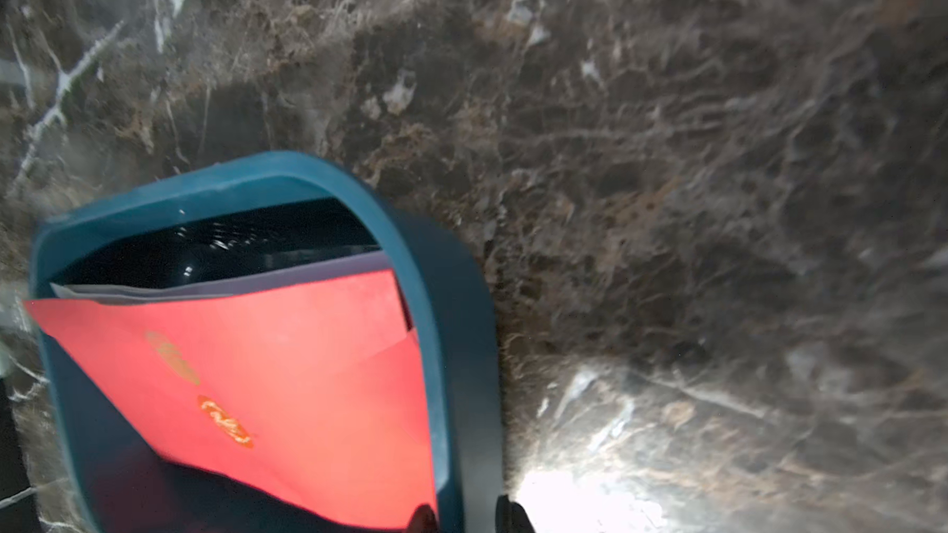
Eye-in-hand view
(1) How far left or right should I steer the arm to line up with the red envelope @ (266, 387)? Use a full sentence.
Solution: The left/right gap between the gripper fingers and the red envelope @ (266, 387) measures 0.068m left.
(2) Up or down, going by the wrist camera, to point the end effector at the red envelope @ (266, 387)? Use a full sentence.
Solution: Pointing the TCP at the red envelope @ (266, 387) means moving it in the image up.
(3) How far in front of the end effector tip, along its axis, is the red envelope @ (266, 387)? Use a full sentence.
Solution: Counting only the direction the gripper points, the red envelope @ (266, 387) is ahead of the jaw tips by 0.035m.
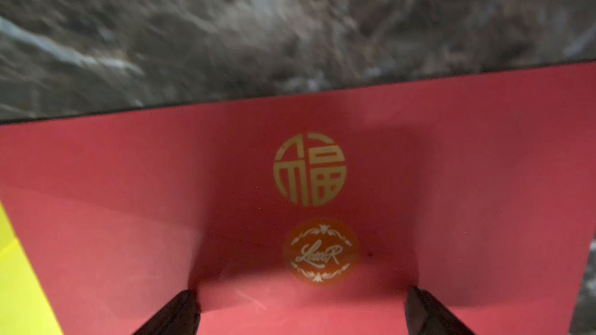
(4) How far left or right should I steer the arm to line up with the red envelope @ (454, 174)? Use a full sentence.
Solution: The left/right gap between the gripper fingers and the red envelope @ (454, 174) measures 0.056m right.
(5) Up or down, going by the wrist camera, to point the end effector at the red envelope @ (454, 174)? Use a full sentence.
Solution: Pointing the TCP at the red envelope @ (454, 174) means moving it in the image up.
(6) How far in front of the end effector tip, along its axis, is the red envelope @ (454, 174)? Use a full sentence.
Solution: Counting only the direction the gripper points, the red envelope @ (454, 174) is ahead of the jaw tips by 0.012m.
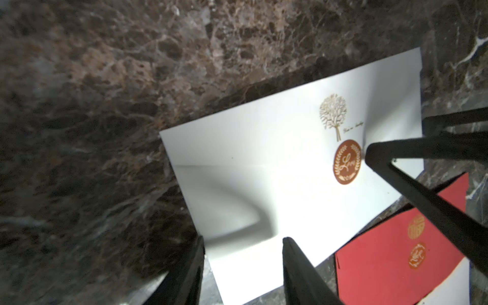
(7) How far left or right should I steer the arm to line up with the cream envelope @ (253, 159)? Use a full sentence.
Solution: The left/right gap between the gripper fingers and the cream envelope @ (253, 159) measures 0.008m right.
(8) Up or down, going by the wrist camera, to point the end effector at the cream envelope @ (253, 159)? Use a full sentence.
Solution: Pointing the TCP at the cream envelope @ (253, 159) means moving it in the image up.
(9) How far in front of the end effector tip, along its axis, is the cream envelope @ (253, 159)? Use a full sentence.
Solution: Counting only the direction the gripper points, the cream envelope @ (253, 159) is ahead of the jaw tips by 0.024m.
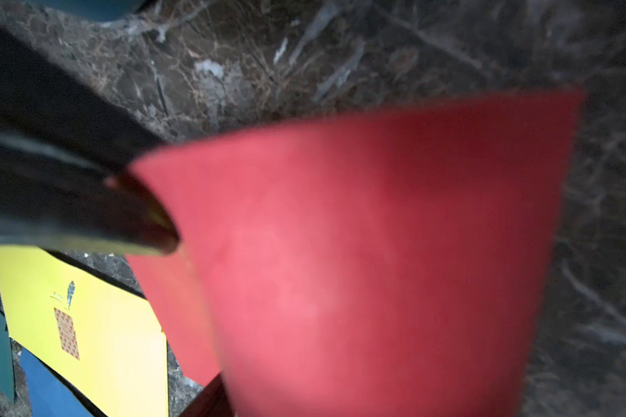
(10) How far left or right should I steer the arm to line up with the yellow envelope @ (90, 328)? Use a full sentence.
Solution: The left/right gap between the gripper fingers and the yellow envelope @ (90, 328) measures 0.175m left.
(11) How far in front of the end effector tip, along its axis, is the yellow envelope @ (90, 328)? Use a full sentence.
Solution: Counting only the direction the gripper points, the yellow envelope @ (90, 328) is ahead of the jaw tips by 0.075m.
